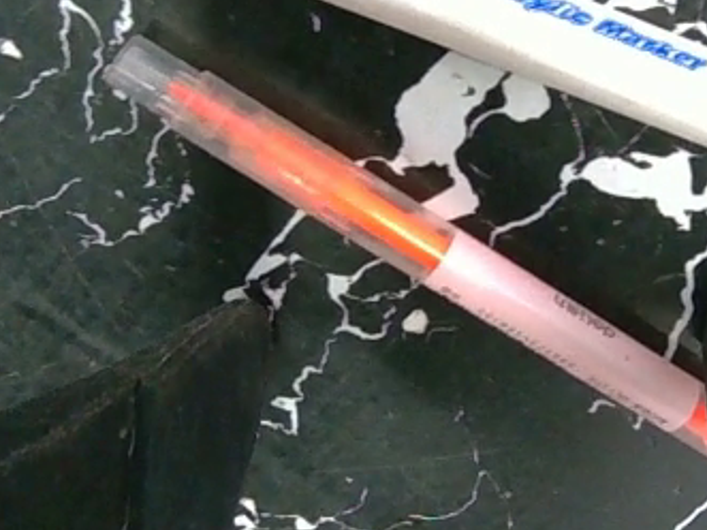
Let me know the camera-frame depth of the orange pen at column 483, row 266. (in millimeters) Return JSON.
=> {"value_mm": 137}
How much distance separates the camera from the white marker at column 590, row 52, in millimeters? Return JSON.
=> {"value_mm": 117}
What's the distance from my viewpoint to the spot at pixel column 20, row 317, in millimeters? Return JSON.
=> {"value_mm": 165}
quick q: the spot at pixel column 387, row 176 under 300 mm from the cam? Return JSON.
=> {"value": true}
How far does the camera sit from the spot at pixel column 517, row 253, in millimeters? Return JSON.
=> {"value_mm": 143}
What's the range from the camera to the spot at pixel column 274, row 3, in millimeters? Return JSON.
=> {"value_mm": 130}
